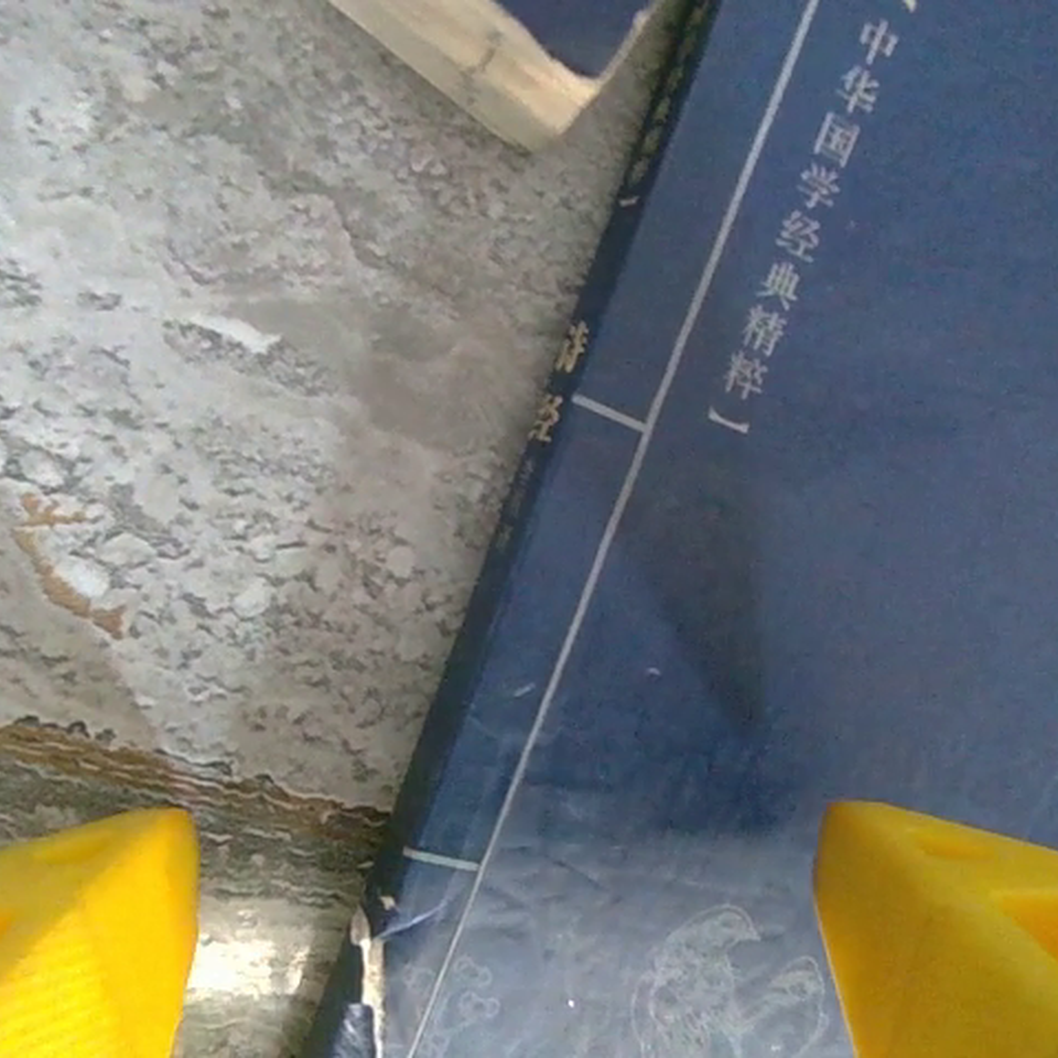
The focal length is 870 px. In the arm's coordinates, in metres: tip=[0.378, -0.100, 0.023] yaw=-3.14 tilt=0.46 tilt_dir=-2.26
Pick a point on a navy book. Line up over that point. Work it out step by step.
Navy book: at (843, 534)
Spot straight below the gripper: (491, 844)
Error right in the image: about 0.042 m
Error up in the image: about 0.033 m
Image right, in the arm's axes = (cos(yaw), sin(yaw)) = (cos(-3.14), sin(-3.14)) = (-1.000, -0.002)
Image up, in the arm's axes = (-sin(yaw), cos(yaw)) = (0.002, -1.000)
Move = error right * image right + error up * image up = 0.042 * (-1.000, -0.002) + 0.033 * (0.002, -1.000) = (-0.042, -0.033) m
Target = tip + move = (0.378, -0.100) + (-0.042, -0.033) = (0.336, -0.133) m
Distance to move = sqrt((-0.042)^2 + (-0.033)^2) = 0.053 m
Already lined up (within 0.02 m)? 0.053 >= 0.02, so no
